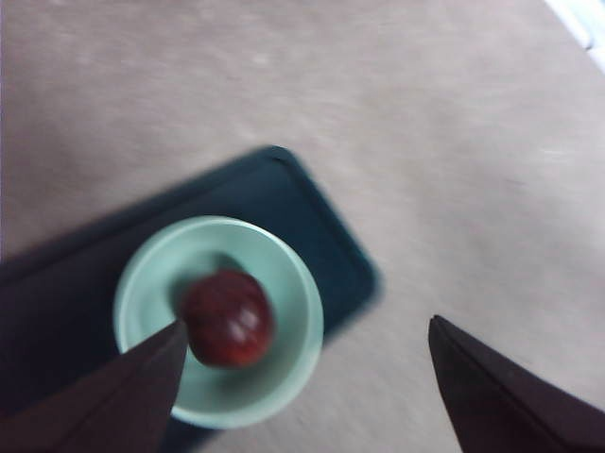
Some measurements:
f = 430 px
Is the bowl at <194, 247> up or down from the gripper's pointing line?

down

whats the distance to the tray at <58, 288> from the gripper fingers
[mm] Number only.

232

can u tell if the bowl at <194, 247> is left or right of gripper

left

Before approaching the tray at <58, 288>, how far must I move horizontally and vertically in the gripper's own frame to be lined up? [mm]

167 to the left, 67 down

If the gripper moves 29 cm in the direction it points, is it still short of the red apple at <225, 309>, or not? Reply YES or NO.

NO

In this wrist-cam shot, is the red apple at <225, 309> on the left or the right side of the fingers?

left

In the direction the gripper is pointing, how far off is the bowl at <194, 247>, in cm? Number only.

16.6

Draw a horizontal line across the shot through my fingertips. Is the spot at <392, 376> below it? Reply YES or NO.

YES

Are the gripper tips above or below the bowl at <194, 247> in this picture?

below

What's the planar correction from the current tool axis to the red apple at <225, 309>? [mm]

53 to the left, 68 down

